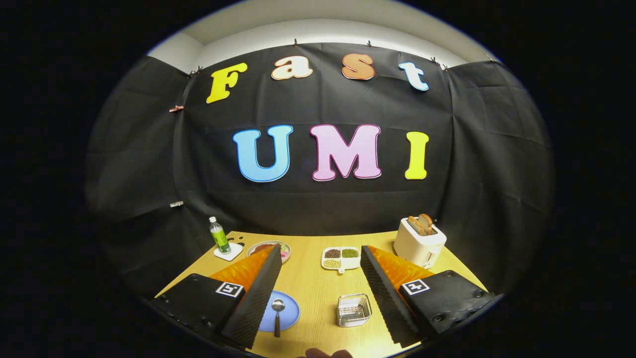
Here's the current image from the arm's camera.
Checking: how far is the toaster at [419, 241] from my camera right now? Tell me briefly.
Answer:
Approximately 42.1cm.
What's the depth to the bottle at [219, 236]? Answer in a sentence.
Answer:
It's roughly 58.8cm from the lens.
Of the two, the spot at pixel [313, 181] and the wooden table at [318, 290], which one is farther back? Answer in a sentence.
Answer:
The spot at pixel [313, 181] is the more distant one.
The spot at pixel [376, 169] or the spot at pixel [422, 228], which one's closer? Answer in a sentence.
Answer:
The nearer one is the spot at pixel [422, 228].
Estimate the true distance between the wooden table at [318, 290] and the toaster at [419, 241]. Answer in a sentence.
Answer:
I get 37.2cm.
Guess how far the spot at pixel [343, 167] is from the lens. Tell me briefly.
Answer:
Looks like 79.7cm.
what depth is the spot at pixel [311, 162] at
Answer in a sentence.
Answer:
It's 79.1cm away.
